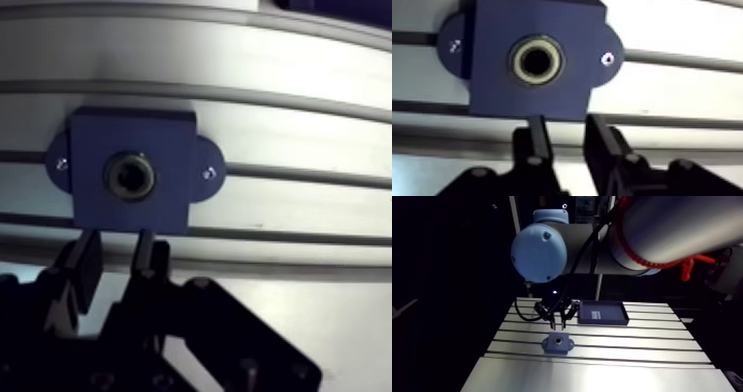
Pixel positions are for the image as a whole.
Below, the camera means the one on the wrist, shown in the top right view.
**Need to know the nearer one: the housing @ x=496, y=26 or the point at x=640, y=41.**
the housing @ x=496, y=26

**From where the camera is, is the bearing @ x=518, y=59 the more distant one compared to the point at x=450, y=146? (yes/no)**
no

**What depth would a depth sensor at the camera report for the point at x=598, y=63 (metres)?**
about 0.266 meters

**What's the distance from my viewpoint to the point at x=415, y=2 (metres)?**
about 0.235 meters

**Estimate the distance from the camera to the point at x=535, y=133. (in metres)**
about 0.159 meters

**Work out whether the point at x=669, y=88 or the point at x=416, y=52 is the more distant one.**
the point at x=669, y=88

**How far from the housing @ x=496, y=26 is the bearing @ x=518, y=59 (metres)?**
about 0.023 meters

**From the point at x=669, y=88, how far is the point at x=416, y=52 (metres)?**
about 0.178 meters

